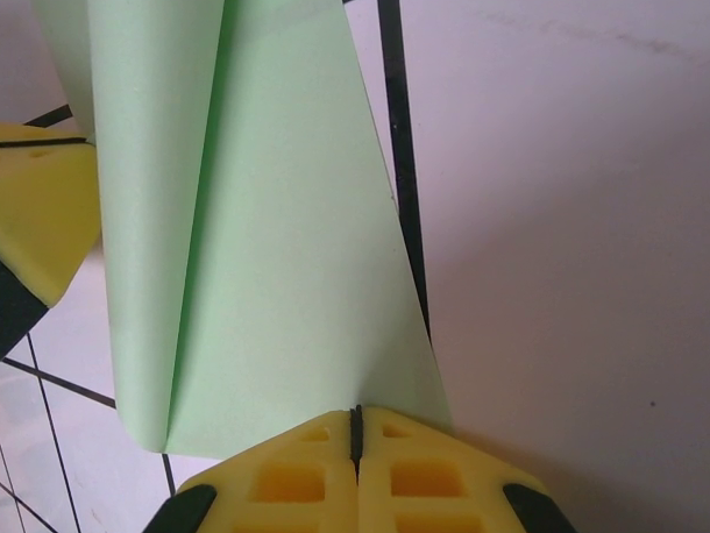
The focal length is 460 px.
Query: Along the optical axis, what's the offset from the spot at (x=363, y=480) to the spot at (x=286, y=426)?
Result: 45 millimeters
Query: How far does the spot at (x=690, y=399) lie from the point of view of this shot?
Result: 60 millimeters
Query: Estimate depth: the spot at (x=274, y=353).
Result: 105 millimeters
Query: depth from camera for the spot at (x=653, y=322)
Result: 61 millimeters
Query: depth from camera for the spot at (x=70, y=326)
Result: 173 millimeters
Query: Depth estimate for the spot at (x=420, y=255), please.
Result: 78 millimeters
Query: How far is it from the spot at (x=363, y=480) over to the spot at (x=274, y=353)?
Result: 47 millimeters
Query: What's the straight distance from the spot at (x=286, y=426) over to the spot at (x=420, y=255)?
Result: 57 millimeters
